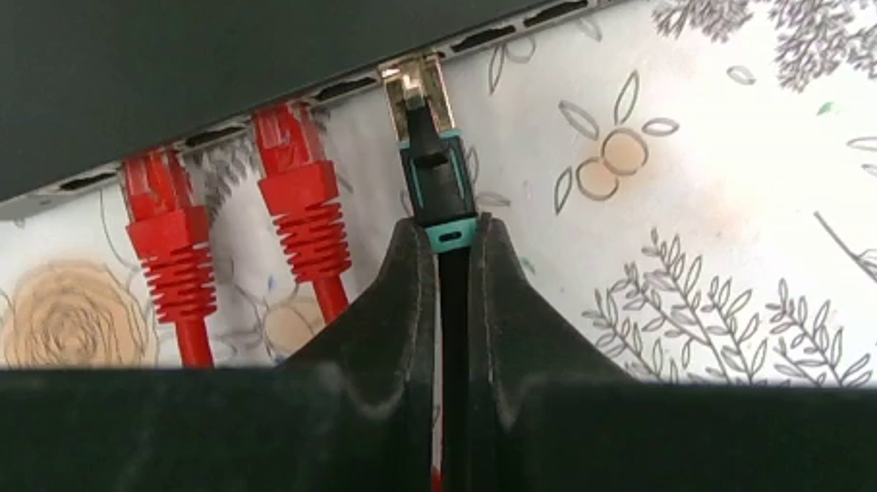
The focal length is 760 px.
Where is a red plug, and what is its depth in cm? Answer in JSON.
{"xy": [169, 230], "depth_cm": 14.7}
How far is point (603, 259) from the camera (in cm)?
16.0
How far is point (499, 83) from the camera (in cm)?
16.3
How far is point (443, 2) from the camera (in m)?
0.133
